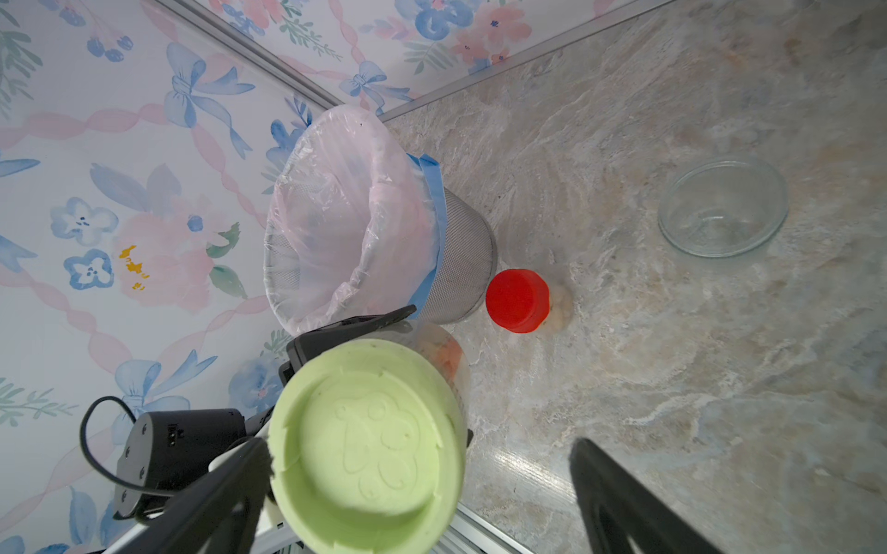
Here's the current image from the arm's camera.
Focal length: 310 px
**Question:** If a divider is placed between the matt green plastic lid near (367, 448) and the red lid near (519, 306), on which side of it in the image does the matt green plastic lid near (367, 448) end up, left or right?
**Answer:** left

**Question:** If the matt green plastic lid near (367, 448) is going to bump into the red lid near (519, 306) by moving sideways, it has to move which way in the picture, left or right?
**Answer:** right

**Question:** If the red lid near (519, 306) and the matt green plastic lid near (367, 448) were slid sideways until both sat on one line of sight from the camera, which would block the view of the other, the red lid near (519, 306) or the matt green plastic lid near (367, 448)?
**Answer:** the matt green plastic lid

